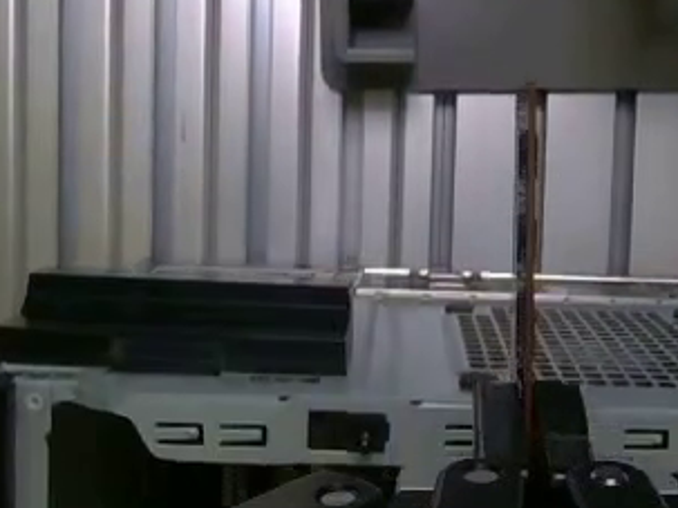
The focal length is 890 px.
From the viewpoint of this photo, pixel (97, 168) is 15.1 inches away.
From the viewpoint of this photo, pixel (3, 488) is 9.0 inches away.
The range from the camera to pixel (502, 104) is 14.5 inches.
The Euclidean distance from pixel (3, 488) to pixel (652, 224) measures 10.5 inches.
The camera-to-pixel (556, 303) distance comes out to 12.8 inches.
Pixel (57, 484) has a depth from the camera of 9.4 inches.
